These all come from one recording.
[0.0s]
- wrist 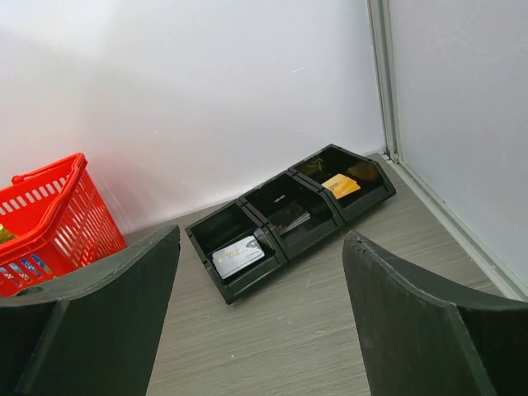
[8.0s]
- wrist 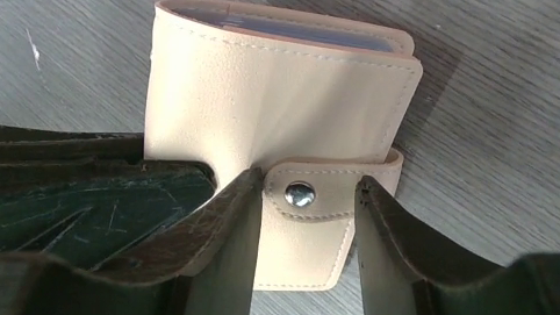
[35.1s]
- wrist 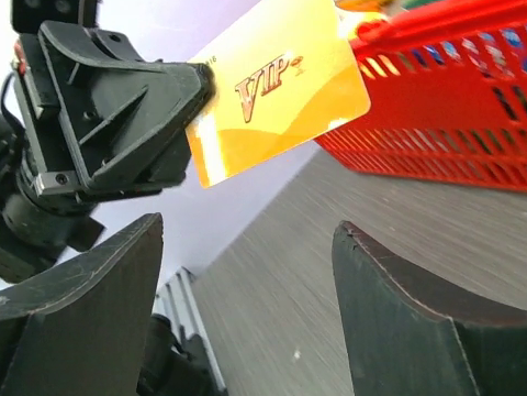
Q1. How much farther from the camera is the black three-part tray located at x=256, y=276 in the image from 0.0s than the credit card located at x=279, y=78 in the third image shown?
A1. 37.2 cm

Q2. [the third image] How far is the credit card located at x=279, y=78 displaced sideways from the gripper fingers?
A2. 1.2 cm to the right

